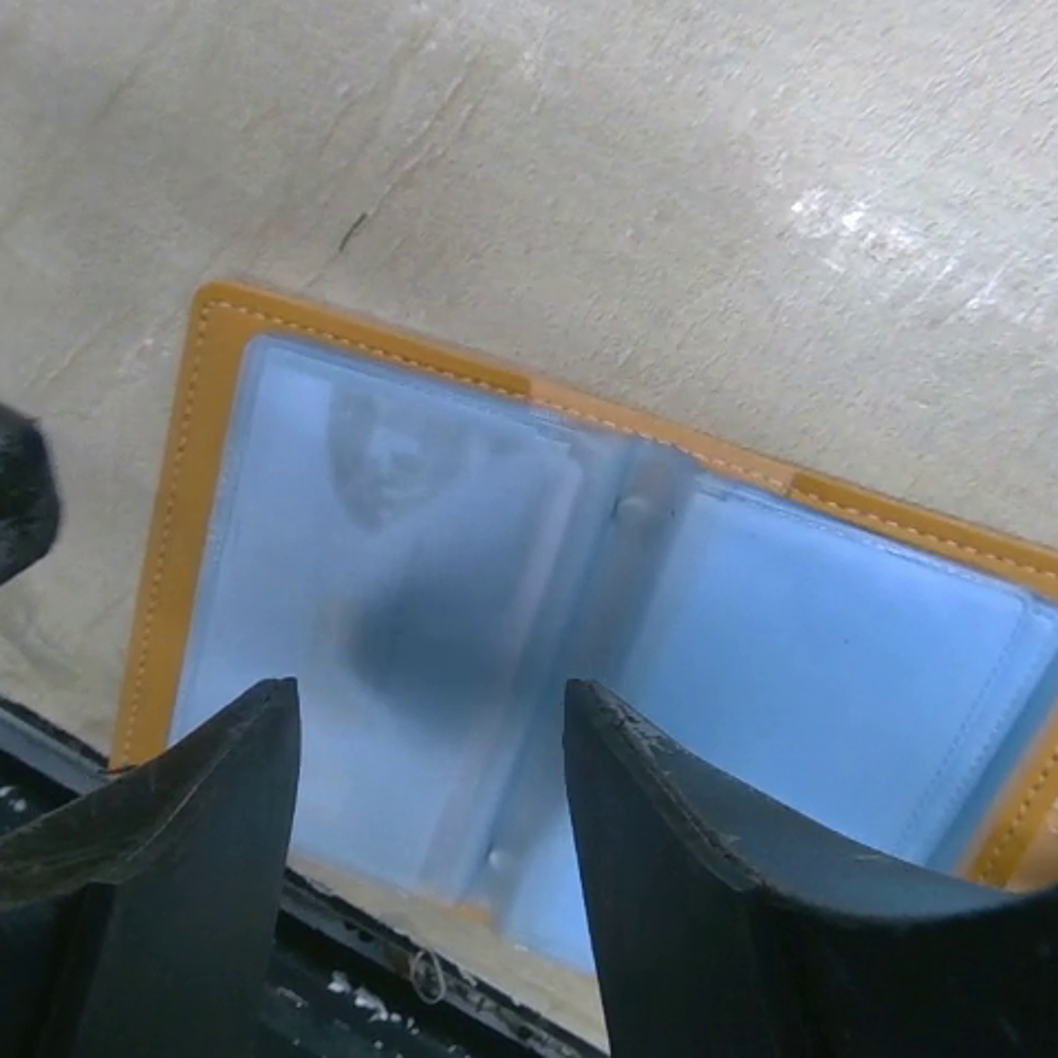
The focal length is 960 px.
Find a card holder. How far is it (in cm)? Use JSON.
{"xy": [450, 538], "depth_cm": 15.8}
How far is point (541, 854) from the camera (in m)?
0.17
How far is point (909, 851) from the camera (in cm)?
15.7
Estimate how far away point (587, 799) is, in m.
0.12
